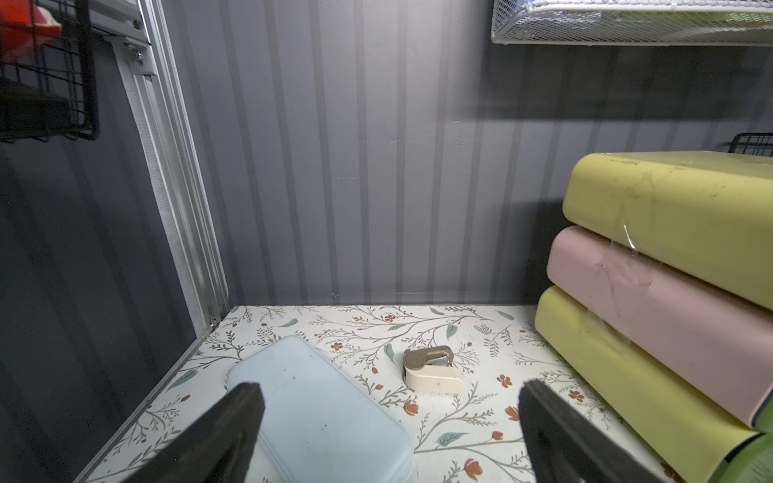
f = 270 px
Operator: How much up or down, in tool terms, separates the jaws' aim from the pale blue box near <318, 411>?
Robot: 15.9 cm down.
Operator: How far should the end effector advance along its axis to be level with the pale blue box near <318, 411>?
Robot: 9.6 cm ahead.
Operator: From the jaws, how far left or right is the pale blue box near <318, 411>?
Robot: 6.3 cm left, more or less.
